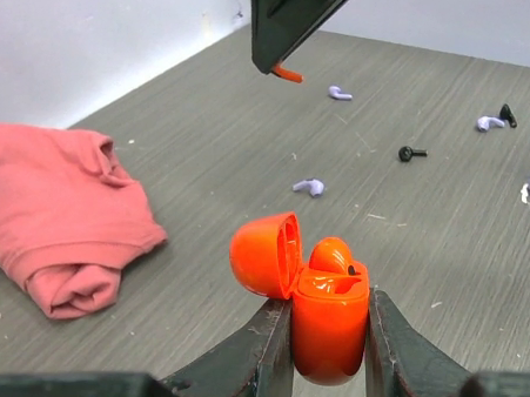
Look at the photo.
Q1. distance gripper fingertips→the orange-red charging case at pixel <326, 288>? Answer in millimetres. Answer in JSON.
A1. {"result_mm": 28}

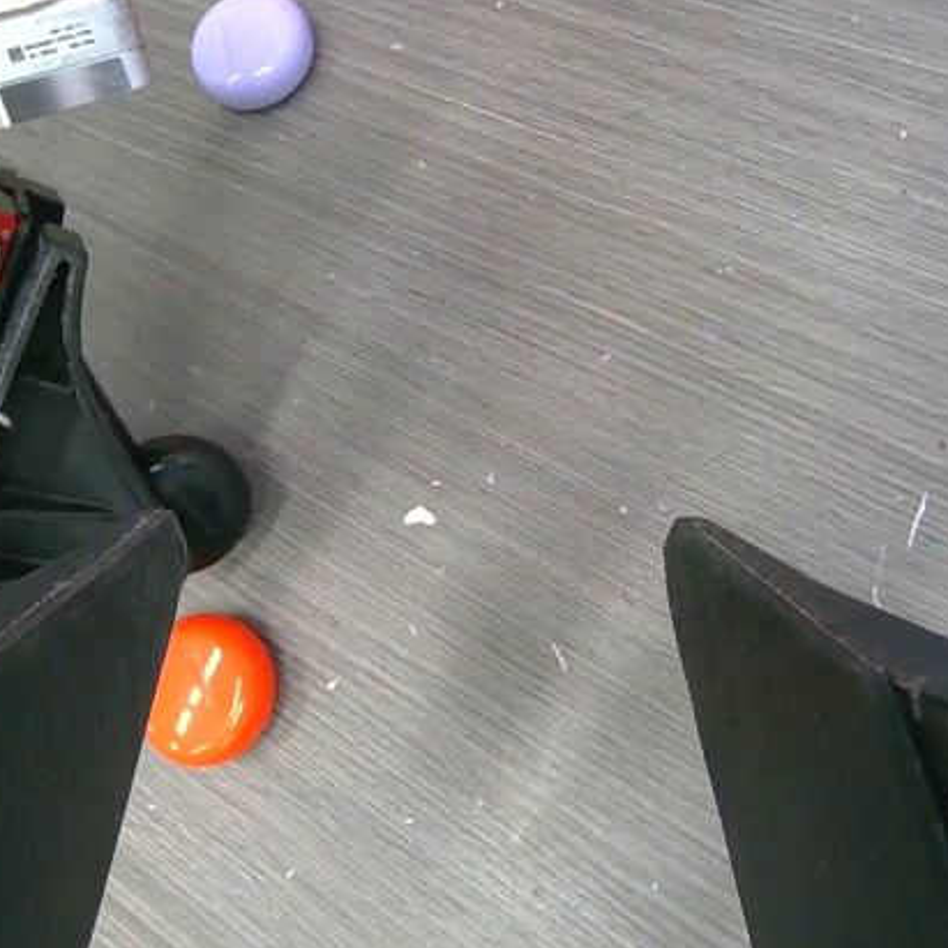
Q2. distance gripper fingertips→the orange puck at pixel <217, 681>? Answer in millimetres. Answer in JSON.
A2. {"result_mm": 169}

